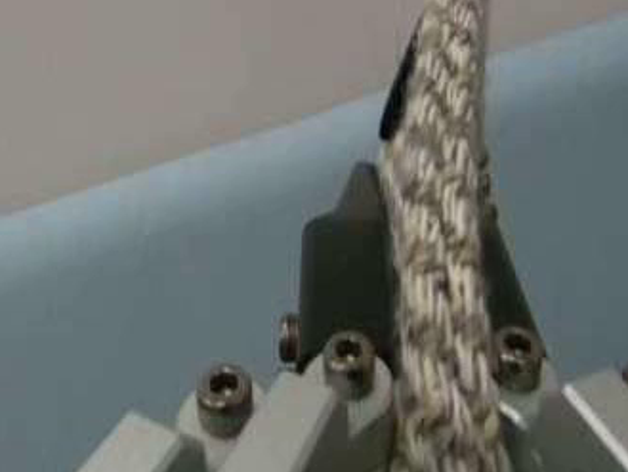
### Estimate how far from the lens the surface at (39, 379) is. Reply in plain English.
Depth: 0.575 m.

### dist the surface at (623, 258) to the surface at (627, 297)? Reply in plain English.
Somewhere around 0.032 m.

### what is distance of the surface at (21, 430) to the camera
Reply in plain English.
It's roughly 0.578 m from the lens.

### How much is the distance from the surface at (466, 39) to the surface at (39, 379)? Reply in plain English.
0.540 m

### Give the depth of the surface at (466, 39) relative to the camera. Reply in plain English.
0.138 m, roughly.

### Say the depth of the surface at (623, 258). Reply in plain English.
About 0.642 m from the camera.

